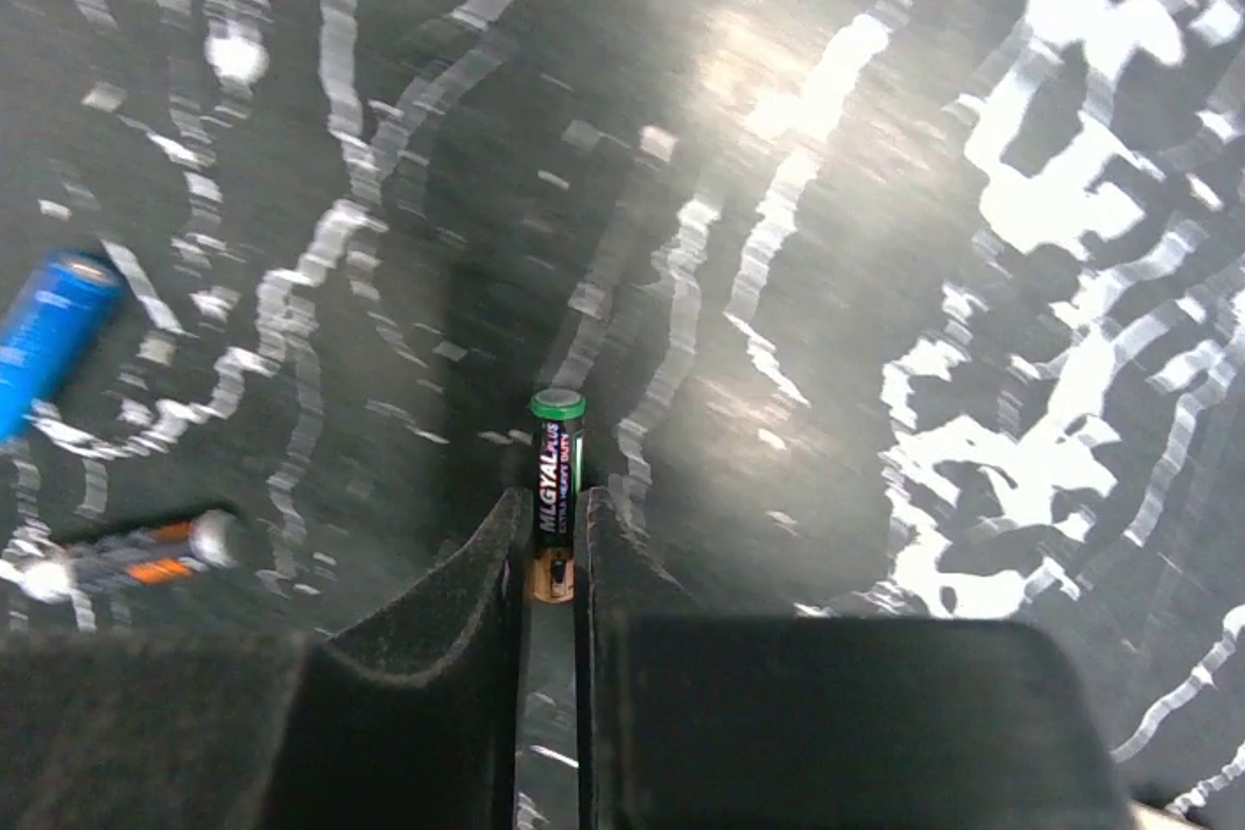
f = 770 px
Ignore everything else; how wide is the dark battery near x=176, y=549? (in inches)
Approx. 0.4 in
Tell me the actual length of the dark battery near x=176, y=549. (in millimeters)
Approx. 45 mm
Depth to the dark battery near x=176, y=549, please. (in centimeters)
Approx. 14.7 cm
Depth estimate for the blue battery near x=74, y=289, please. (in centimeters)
Approx. 12.9 cm
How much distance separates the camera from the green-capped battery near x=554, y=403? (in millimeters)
Approx. 139 mm
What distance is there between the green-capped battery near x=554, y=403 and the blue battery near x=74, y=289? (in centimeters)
Approx. 8.4 cm
